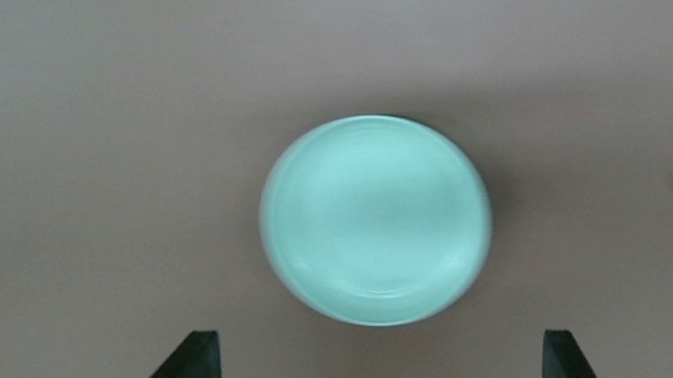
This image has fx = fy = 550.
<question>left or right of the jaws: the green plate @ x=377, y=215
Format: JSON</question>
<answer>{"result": "left"}</answer>
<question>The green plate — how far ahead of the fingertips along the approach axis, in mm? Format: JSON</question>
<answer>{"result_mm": 335}</answer>
